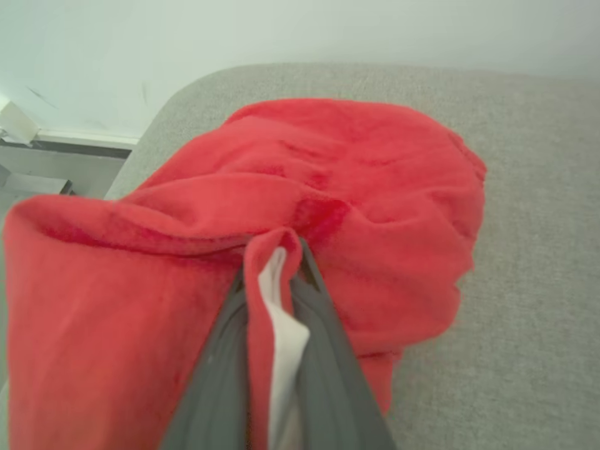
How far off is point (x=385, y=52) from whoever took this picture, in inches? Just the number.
14.1

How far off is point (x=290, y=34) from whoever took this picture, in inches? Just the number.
14.2

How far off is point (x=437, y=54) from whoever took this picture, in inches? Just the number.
13.8

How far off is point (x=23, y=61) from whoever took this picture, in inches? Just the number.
18.3

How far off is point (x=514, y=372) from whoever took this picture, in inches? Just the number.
4.7

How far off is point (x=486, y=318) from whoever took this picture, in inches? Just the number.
5.2

